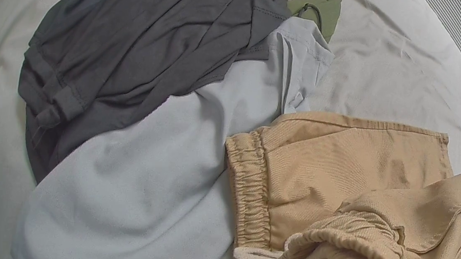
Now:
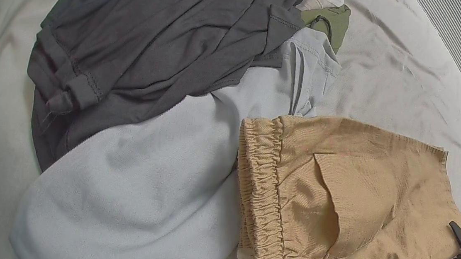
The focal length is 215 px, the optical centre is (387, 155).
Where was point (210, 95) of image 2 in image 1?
[194, 94]
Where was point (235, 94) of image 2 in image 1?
[220, 90]
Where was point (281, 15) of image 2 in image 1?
[266, 6]
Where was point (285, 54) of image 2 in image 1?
[271, 45]
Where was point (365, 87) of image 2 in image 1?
[361, 75]
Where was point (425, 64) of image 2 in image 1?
[425, 48]
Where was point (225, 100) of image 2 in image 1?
[210, 98]
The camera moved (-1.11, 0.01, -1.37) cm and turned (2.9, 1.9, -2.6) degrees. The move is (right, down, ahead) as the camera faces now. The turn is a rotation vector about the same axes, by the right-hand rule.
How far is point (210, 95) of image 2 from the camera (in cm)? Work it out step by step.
Match in image 1: (194, 94)
Lens distortion: too large to triangulate
Estimated depth ≈ 14.9 cm
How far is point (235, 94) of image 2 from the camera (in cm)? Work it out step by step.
Match in image 1: (220, 90)
Lens distortion: too large to triangulate
Estimated depth ≈ 16.3 cm
